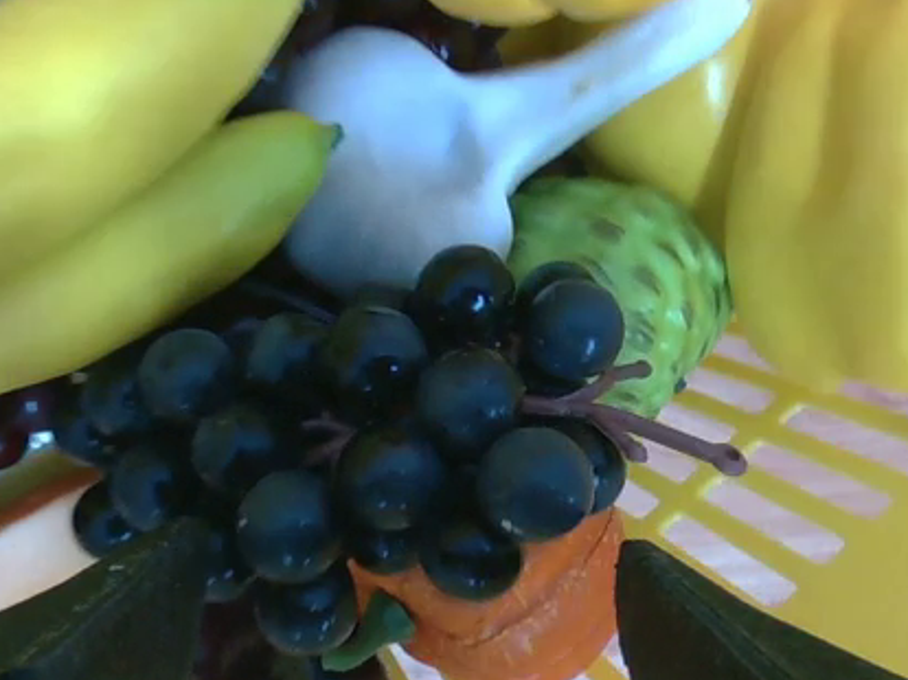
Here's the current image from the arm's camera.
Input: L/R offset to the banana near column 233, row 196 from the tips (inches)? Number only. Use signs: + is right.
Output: -1.3
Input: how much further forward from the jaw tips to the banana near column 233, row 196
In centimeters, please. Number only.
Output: 4.8
